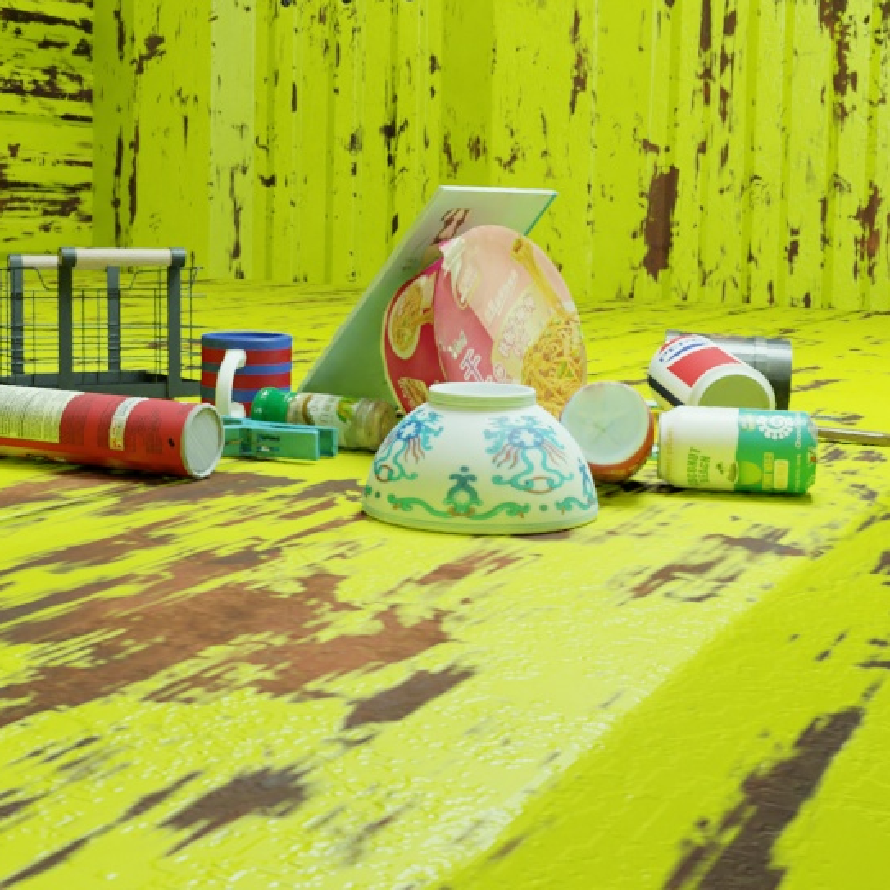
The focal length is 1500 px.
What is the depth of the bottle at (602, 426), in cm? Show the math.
Edge pixels: (608, 381), (608, 483)
True size ≈ 6.8 cm
Size in the image = 483 - 381 = 102 px
Distance from the camera = focal length * true size / size in the image = 1500 * 6.8 / 102 = 100.0 cm
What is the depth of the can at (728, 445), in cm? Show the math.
Edge pixels: (656, 445), (819, 453)
True size ≈ 10.8 cm
Size in the image = sqrt((819 - 656)^2 + (453 - 445)^2) = 163 px
Distance from the camera = focal length * true size / size in the image = 1500 * 10.8 / 163 = 99.4 cm
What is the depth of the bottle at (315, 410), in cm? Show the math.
Edge pixels: (249, 409), (394, 426)
True size ≈ 11.1 cm
Size in the image = sqrt((394 - 249)^2 + (426 - 409)^2) = 146 px
Distance from the camera = focal length * true size / size in the image = 1500 * 11.1 / 146 = 114.0 cm
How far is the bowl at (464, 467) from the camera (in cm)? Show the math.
Edge pixels: (363, 487), (596, 487)
True size ≈ 14.2 cm
Size in the image = 596 - 363 = 233 px
Distance from the camera = focal length * true size / size in the image = 1500 * 14.2 / 233 = 91.4 cm
